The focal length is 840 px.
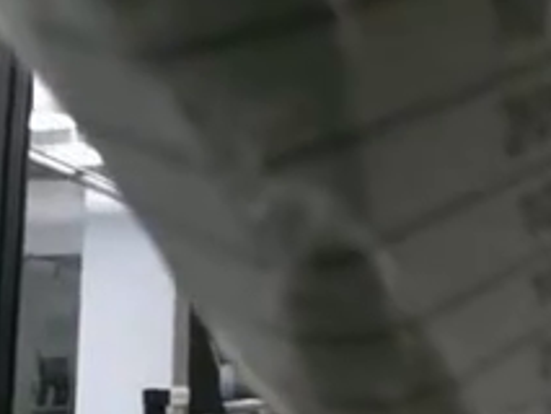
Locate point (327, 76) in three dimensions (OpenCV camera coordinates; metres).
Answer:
(0.003, -0.007, 0.047)

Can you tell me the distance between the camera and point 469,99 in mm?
48

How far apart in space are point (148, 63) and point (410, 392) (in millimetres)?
29

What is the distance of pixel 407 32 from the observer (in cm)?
4.5

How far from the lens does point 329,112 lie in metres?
0.048

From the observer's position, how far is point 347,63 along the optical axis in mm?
47

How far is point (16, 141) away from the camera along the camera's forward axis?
714 millimetres

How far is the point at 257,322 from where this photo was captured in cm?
5.9

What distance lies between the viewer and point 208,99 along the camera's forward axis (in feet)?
0.162

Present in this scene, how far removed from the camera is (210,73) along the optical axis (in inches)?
1.90

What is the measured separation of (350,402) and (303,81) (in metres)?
0.025

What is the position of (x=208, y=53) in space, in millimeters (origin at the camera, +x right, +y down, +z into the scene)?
(-4, -9, 47)

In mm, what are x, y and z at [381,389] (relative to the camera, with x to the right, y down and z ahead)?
(8, 13, 60)

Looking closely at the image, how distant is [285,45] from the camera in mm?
47
